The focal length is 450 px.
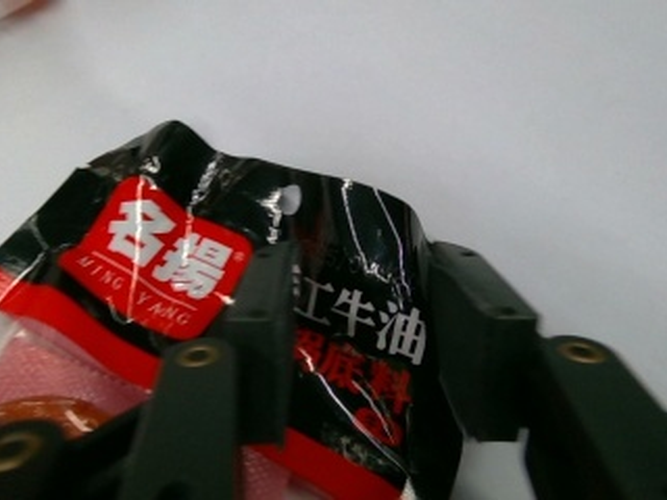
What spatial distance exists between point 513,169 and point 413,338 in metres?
0.072

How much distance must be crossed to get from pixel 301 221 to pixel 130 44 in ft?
0.345

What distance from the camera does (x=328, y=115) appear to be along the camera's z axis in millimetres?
144

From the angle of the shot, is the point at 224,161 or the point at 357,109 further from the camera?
the point at 357,109

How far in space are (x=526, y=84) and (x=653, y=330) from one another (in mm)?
86

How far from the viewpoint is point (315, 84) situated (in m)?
0.151

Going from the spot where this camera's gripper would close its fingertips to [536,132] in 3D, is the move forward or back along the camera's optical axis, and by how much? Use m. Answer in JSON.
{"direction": "forward", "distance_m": 0.029}

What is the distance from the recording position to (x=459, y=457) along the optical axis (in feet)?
0.316

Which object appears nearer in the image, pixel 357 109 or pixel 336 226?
pixel 336 226

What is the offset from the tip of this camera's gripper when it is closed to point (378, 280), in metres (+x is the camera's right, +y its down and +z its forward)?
(0.004, 0.000, -0.013)

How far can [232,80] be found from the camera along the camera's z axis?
0.496 feet

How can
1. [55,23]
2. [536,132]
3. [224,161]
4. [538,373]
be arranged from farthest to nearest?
1. [55,23]
2. [536,132]
3. [224,161]
4. [538,373]

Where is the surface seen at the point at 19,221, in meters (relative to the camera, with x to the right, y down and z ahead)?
(-0.089, -0.008, 0.125)

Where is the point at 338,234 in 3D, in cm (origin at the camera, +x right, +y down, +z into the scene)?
(0.1, -0.4, 10.2)

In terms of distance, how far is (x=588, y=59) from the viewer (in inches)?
6.18

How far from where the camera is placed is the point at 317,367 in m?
0.090

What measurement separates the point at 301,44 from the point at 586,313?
0.124 m

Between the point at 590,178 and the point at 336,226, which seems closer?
the point at 336,226

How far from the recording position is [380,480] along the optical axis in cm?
8.9

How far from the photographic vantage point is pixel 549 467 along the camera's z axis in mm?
63

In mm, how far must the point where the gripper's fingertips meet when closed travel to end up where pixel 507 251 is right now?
42

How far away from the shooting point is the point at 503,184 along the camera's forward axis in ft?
0.435

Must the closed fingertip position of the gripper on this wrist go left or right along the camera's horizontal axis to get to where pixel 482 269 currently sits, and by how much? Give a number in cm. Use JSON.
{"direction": "right", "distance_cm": 2.1}

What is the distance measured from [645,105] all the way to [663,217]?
0.043 metres

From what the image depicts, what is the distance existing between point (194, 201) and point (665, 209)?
12.9 cm

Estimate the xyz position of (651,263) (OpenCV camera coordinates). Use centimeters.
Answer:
(8.4, 0.4, 12.1)

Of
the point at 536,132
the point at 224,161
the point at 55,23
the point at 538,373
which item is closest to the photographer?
the point at 538,373
